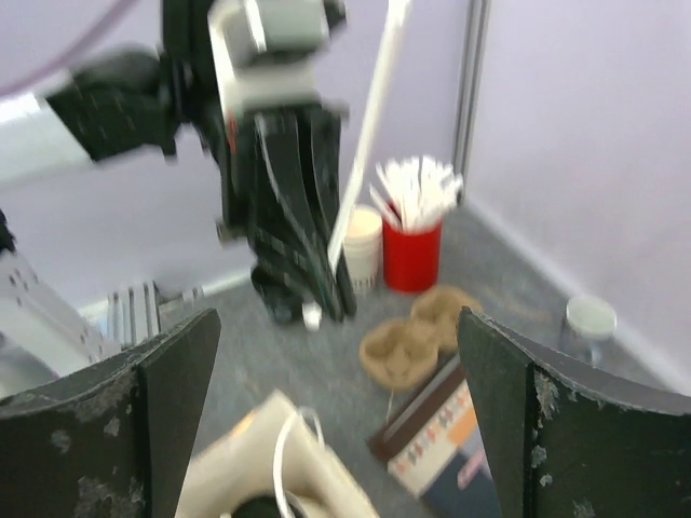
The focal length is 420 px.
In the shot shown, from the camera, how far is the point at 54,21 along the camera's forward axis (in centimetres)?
56.5

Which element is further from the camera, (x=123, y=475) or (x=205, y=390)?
(x=205, y=390)

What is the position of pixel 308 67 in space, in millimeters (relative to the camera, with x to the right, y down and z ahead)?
(-20, -110, 239)

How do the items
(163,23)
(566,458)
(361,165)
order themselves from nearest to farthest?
(566,458) < (361,165) < (163,23)

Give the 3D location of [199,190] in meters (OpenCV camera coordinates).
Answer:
(-0.271, -0.131, 0.792)

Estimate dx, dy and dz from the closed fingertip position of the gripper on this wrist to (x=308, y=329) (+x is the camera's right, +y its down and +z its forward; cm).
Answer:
(-6.1, 10.4, 60.6)

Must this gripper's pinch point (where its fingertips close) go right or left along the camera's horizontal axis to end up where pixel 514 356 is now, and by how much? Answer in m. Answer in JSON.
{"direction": "right", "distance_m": 0.043}

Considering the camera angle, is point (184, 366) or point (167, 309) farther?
point (167, 309)

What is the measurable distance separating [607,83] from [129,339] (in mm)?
887

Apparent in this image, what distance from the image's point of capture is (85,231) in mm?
754

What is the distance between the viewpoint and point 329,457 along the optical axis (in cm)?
33.6

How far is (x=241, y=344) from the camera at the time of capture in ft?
2.436

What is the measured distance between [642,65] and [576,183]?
0.205 metres

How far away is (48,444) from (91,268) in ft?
2.814

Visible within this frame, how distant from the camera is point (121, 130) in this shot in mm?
296

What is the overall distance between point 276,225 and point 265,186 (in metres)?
0.028

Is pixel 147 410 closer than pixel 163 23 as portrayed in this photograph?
Yes

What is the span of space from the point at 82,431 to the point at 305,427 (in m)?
0.300

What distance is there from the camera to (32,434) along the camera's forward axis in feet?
0.197

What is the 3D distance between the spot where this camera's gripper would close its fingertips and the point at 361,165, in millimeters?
72

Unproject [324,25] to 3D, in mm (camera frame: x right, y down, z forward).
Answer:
(-9, -116, 207)

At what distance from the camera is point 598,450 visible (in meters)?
0.069

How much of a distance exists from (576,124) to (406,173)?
280 millimetres

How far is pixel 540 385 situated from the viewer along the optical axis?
89mm

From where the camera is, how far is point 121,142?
0.990 feet

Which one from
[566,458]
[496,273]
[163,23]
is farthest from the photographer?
[496,273]

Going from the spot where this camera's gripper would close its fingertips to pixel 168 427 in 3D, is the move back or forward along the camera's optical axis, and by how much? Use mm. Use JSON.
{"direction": "back", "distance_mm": 43}
